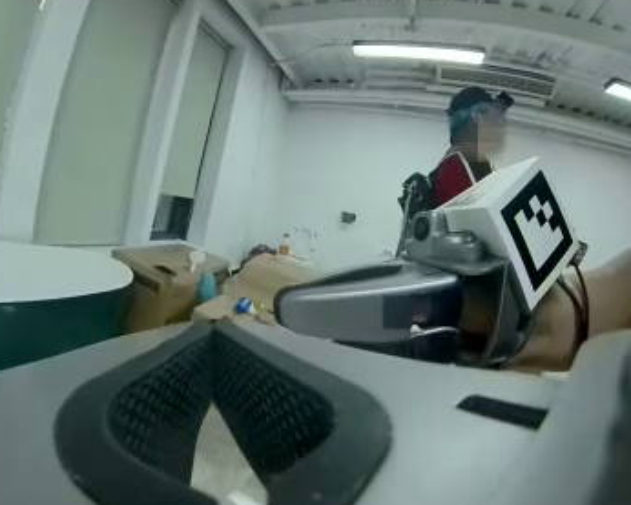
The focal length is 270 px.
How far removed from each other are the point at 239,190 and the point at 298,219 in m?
1.09

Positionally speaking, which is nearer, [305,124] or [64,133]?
[64,133]

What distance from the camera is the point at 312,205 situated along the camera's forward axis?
3806 millimetres

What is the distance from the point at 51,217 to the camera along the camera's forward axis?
1.17 m

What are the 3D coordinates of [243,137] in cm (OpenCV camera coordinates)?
(-72.6, -123.3, 274.9)

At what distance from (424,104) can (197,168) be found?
2.68 metres

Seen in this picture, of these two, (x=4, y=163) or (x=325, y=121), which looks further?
(x=325, y=121)

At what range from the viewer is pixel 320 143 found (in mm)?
3689

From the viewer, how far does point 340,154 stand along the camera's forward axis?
3.67m

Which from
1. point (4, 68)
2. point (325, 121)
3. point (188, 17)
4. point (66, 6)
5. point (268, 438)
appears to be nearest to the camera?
point (268, 438)

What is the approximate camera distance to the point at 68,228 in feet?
4.29

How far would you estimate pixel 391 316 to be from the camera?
15.4cm

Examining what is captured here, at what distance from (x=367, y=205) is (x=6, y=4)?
396.5 cm

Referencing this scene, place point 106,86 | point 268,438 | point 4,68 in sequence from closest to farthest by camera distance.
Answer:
point 268,438 → point 4,68 → point 106,86

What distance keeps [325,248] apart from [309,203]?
647 millimetres

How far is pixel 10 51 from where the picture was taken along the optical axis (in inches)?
21.54

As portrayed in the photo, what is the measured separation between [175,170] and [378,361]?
2.55 m

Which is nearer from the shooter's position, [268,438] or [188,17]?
[268,438]

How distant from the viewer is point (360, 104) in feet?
11.48

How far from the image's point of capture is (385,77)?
3.08 meters

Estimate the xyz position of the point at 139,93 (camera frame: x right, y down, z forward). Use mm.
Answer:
(-1212, -1137, 1479)

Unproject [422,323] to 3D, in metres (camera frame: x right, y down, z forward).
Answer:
(0.057, 0.038, 0.158)

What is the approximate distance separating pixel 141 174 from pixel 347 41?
2582 mm
